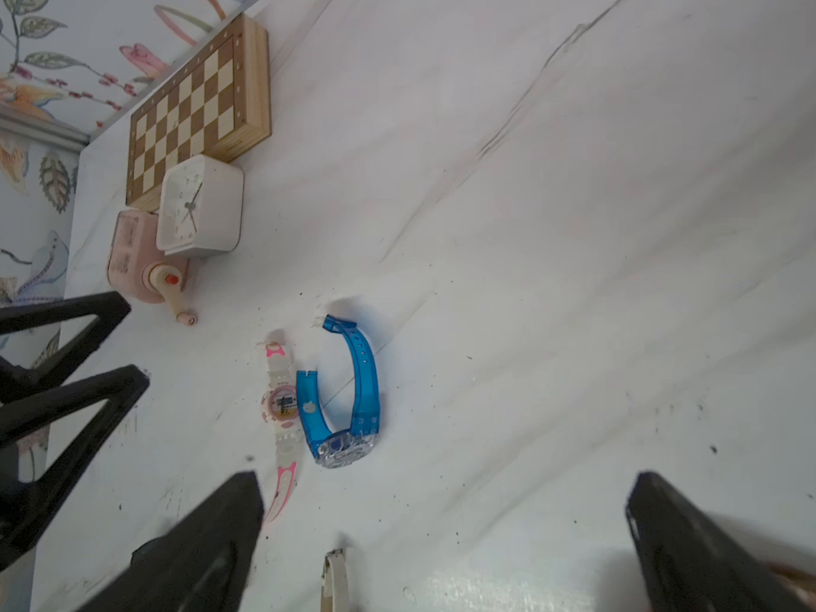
Operator: What is the current distance between the fingertips and the pink watch at (281,407)? Answer in m. Round it.
Robot: ~0.25 m
Operator: From the jaws, how far left or right is the blue watch at (365,388)? Answer in m. Round it.
Robot: 0.05 m to the left
Operator: How far does the camera sit from the blue watch at (365,388)? Answer in m. Round it.
Robot: ~0.27 m
